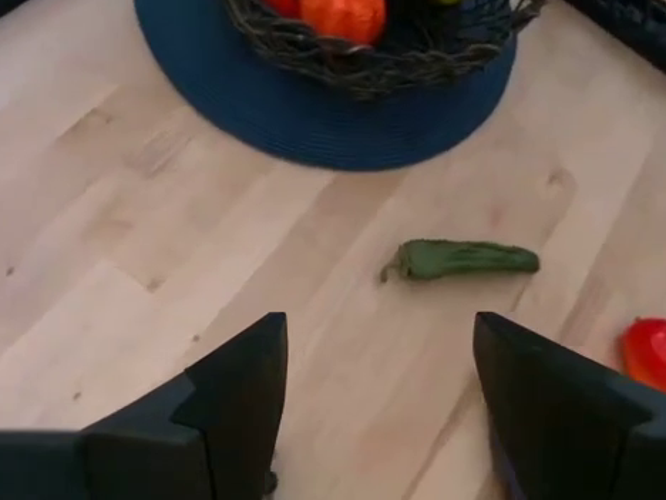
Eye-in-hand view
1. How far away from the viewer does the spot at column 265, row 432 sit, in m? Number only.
0.086
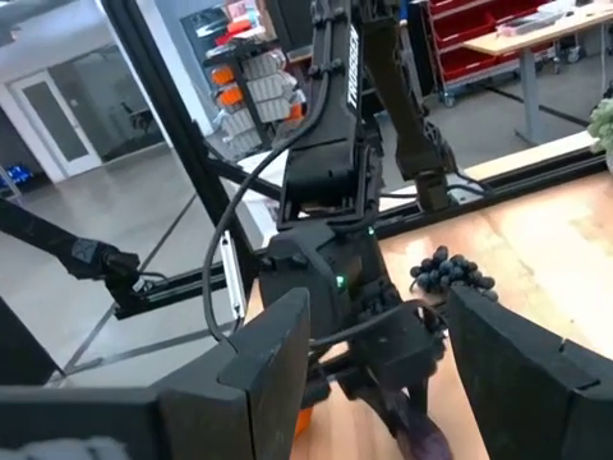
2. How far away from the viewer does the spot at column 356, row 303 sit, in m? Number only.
0.335
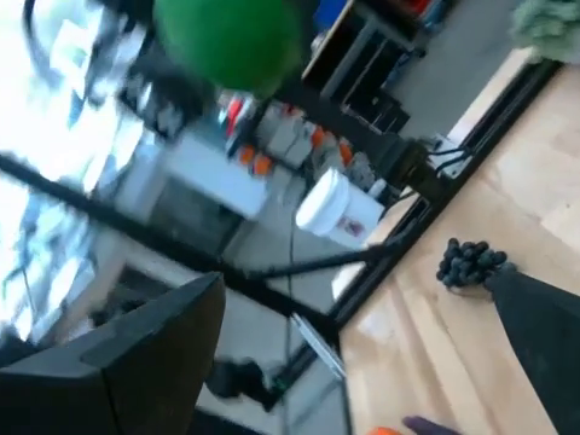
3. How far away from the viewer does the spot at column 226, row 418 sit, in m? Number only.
2.377
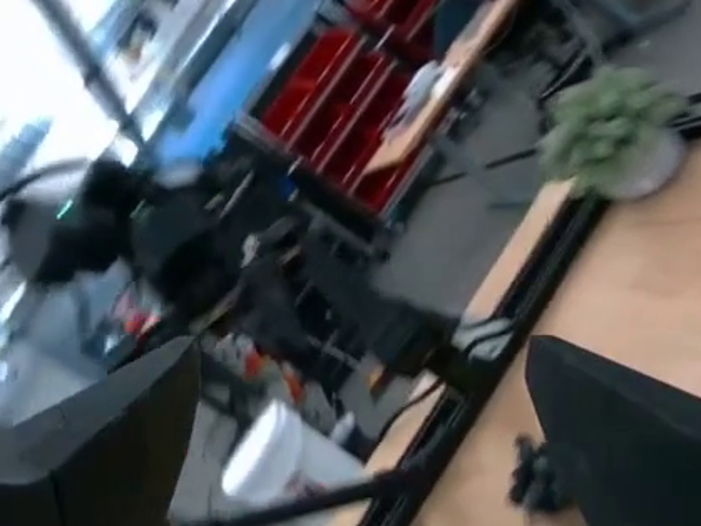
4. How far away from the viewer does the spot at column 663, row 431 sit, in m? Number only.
0.073
